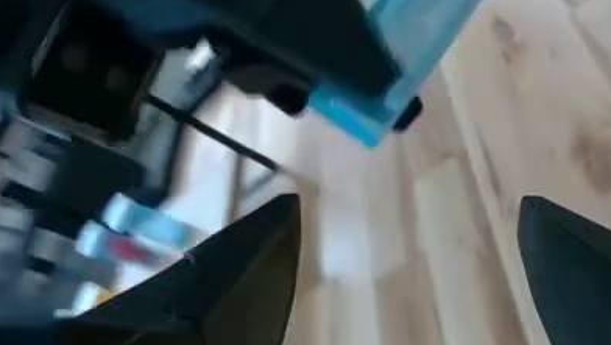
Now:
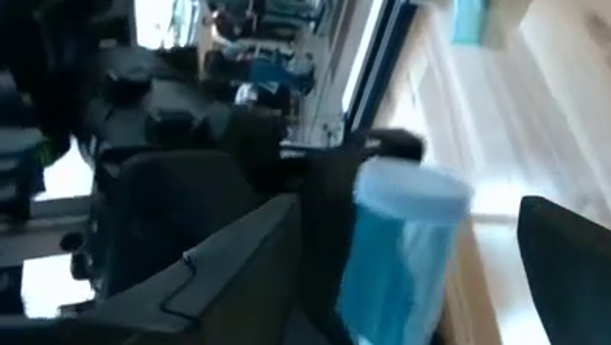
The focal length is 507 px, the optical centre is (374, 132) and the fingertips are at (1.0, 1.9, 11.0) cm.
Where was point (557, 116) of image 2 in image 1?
[442, 95]
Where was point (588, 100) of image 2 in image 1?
[476, 79]
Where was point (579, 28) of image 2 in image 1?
[484, 26]
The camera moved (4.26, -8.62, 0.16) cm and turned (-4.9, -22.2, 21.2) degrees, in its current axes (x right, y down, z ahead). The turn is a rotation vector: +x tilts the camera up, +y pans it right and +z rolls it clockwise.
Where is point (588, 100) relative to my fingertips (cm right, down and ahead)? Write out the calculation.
Match in image 1: (476, 79)
Lens distortion: small
Without the rotation = (476, 79) rotated by (4.9, 22.2, -21.2) degrees = (667, -58)
Parallax in y = -58 - 100 = -158 px
Pixels from centre = -58 - 132 = -190 px
Depth = (focal length · move down - pixels from centre · move ahead) / parallax = (507 · (-8.62) - (-190) · 0.16) / (-158) = (-4370.34 - (-30.4)) / (-158) = -4339.94 / (-158) = 27.5 cm
Right of the camera = (x - centre x) · depth / focal length = (588 - 374) · 27.5 / 507 = 11.6 cm
Down from the camera = (y - centre y) · depth / focal length = (100 - 132) · 27.5 / 507 = -1.7 cm
From the fingertips = (right, down, depth) - fingertips = (11.6, -1.7, 27.5) - (1.0, 1.9, 11.0) = (10.6, -3.6, 16.5) cm
Would the fingertips close on that exact spot? no
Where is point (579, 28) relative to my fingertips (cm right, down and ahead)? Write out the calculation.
Match in image 1: (484, 26)
Lens distortion: small
Without the rotation = (484, 26) rotated by (4.9, 22.2, -21.2) degrees = (654, -121)
Parallax in y = -121 - 28 = -149 px
Pixels from centre = -121 - 132 = -253 px
Depth = (focal length · move down - pixels from centre · move ahead) / parallax = (507 · (-8.62) - (-253) · 0.16) / (-149) = (-4370.34 - (-40.48)) / (-149) = -4329.86 / (-149) = 29.1 cm
Right of the camera = (x - centre x) · depth / focal length = (579 - 374) · 29.1 / 507 = 11.8 cm
Down from the camera = (y - centre y) · depth / focal length = (28 - 132) · 29.1 / 507 = -6.0 cm
From the fingertips = (right, down, depth) - fingertips = (11.8, -6.0, 29.1) - (1.0, 1.9, 11.0) = (10.8, -7.9, 18.1) cm
Would the fingertips close on that exact spot? no
